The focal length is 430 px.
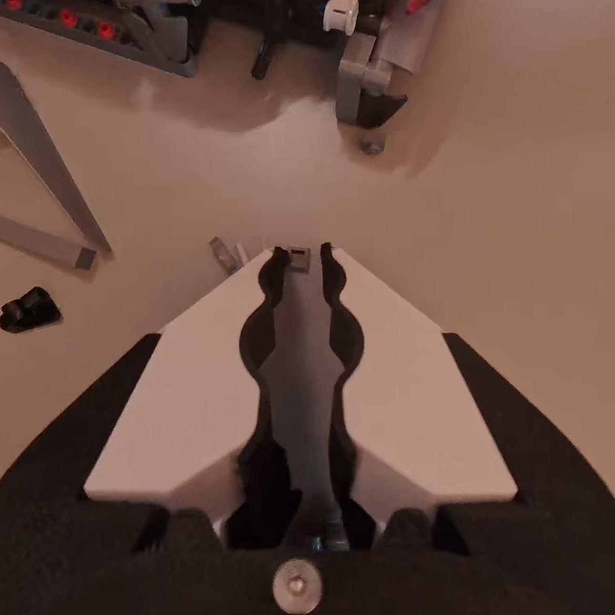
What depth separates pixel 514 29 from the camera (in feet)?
0.51

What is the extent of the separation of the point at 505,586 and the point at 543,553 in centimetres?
1.1

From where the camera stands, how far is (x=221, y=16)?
0.16 m

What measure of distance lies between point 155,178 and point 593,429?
181mm

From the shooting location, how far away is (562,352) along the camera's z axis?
149 mm

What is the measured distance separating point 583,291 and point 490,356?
1.55 inches

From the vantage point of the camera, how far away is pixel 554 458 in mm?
70

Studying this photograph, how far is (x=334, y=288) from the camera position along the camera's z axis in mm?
122

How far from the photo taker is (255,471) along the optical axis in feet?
0.24

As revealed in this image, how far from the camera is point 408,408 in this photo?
78mm

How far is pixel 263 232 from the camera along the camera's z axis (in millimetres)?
159

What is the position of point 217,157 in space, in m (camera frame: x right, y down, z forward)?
(-0.035, -0.058, 0.161)

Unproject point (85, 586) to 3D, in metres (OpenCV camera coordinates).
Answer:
(-0.026, 0.032, 0.050)

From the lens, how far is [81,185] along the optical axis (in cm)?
16.4

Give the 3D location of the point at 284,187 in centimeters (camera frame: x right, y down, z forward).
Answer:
(-0.9, -4.5, 15.9)

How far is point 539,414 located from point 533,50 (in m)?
0.14
